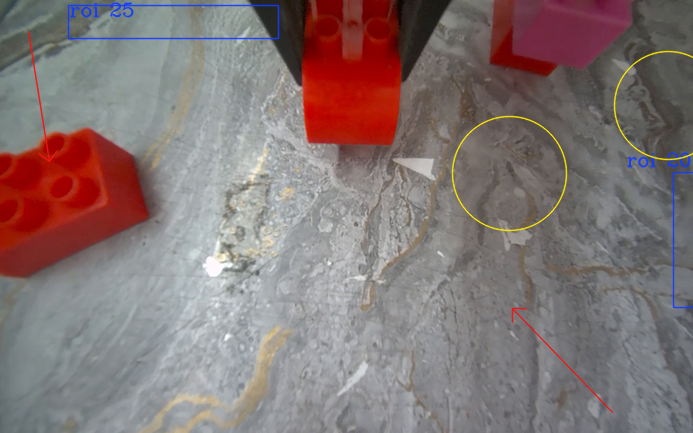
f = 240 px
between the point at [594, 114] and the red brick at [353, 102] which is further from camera point at [594, 114]
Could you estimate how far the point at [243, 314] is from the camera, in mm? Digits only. 89
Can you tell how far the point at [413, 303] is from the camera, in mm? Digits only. 92
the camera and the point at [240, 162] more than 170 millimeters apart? No.
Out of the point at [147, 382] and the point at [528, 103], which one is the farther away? point at [528, 103]
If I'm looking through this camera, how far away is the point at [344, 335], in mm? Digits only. 88
